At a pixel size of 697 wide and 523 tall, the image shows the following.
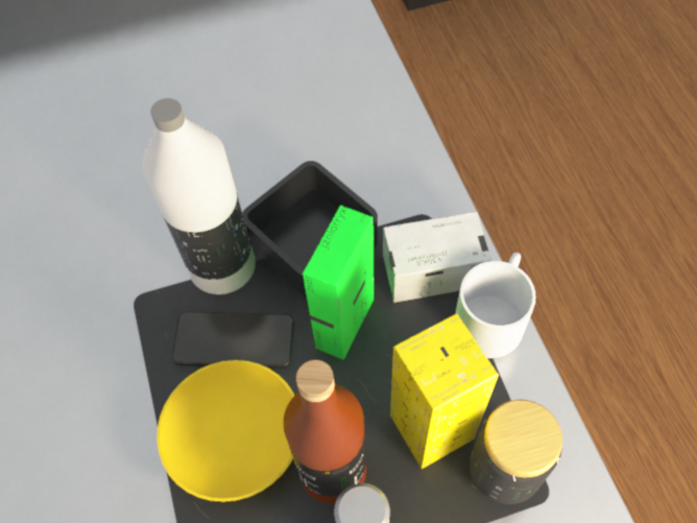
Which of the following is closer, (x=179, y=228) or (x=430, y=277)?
(x=179, y=228)

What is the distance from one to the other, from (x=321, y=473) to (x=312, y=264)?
20.7cm

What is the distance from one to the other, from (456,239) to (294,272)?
204 millimetres

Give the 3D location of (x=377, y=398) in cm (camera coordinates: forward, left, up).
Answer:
(93.6, -3.5, -16.5)

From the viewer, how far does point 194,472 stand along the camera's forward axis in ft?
2.911

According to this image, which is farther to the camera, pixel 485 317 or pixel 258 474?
pixel 485 317

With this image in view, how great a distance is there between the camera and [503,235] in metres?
1.907

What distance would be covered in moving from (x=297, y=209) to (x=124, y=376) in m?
0.313

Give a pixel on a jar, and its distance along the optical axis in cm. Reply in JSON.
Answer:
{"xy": [515, 451], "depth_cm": 77.0}

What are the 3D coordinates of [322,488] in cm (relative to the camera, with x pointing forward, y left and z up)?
(81.1, 2.6, -23.6)

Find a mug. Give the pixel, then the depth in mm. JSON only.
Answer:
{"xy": [496, 305], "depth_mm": 986}

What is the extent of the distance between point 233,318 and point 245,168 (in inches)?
9.44

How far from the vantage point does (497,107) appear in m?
2.103

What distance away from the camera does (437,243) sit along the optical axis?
0.956 meters

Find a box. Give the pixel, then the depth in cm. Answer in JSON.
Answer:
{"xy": [439, 389], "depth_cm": 71.8}

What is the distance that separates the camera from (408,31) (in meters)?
2.248

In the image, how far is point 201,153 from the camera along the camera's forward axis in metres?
0.799

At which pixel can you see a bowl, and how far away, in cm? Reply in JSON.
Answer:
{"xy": [225, 431], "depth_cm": 91.9}

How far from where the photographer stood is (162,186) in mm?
808

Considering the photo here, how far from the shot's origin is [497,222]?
6.315ft

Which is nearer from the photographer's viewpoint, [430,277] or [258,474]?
[258,474]
